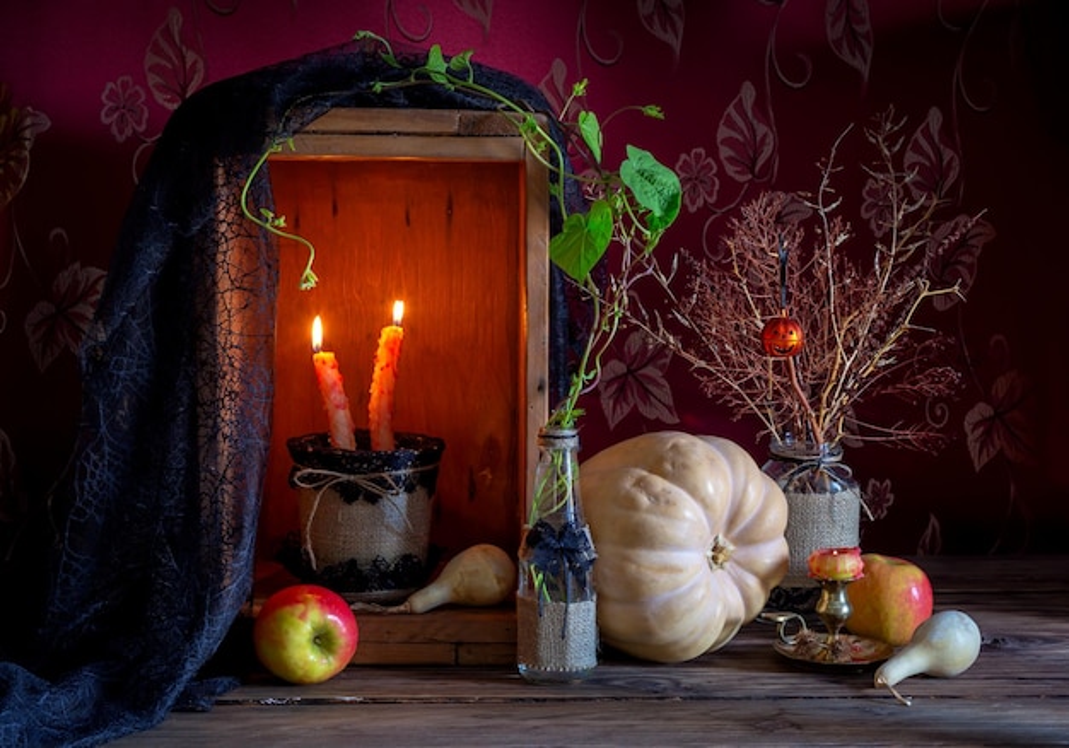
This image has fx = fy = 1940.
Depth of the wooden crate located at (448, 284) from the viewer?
1.661 metres
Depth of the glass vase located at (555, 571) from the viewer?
1.404 metres
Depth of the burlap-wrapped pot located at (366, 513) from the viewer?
1.468 metres
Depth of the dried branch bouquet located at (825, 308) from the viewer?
1.618 metres
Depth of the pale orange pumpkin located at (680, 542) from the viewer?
1.409 metres
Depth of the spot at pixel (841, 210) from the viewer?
1.745 metres
